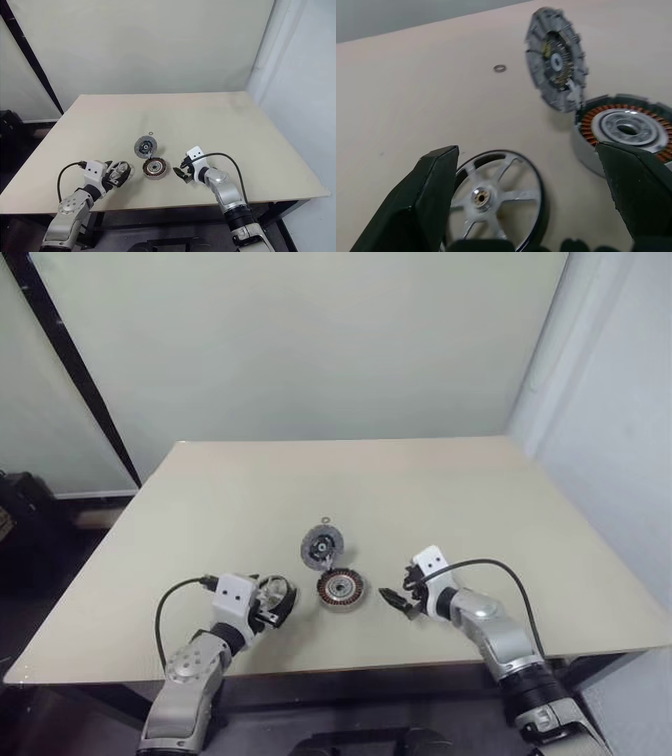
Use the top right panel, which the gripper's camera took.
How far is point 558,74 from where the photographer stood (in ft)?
0.584

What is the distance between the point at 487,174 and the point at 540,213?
54 mm

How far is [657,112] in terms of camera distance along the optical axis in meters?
0.182

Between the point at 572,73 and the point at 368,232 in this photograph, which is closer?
the point at 368,232

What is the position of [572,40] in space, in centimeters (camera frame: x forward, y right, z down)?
(19.4, 6.4, -8.2)

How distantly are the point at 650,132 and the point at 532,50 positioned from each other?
0.113m

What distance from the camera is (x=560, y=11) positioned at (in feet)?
0.596

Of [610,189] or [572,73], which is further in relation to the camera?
[572,73]

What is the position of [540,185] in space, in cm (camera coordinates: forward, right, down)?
(15.8, 2.7, 4.4)

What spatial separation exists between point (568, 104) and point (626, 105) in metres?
0.062

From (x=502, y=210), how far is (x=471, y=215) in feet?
0.107

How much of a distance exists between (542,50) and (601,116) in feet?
0.256

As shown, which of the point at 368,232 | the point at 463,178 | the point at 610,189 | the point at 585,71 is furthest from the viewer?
the point at 585,71

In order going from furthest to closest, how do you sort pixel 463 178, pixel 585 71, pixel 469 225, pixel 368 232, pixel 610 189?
pixel 585 71
pixel 463 178
pixel 469 225
pixel 610 189
pixel 368 232

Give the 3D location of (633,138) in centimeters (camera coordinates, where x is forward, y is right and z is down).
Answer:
(16.0, 10.0, 0.8)

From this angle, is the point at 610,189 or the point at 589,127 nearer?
the point at 610,189

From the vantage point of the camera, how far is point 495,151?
0.158m

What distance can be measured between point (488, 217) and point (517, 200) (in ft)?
0.067

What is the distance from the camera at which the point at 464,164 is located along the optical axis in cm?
15.7

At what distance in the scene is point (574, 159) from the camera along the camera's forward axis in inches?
7.13

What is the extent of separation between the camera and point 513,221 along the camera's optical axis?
14.7 centimetres

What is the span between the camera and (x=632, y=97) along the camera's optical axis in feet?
0.640

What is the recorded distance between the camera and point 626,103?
7.80 inches
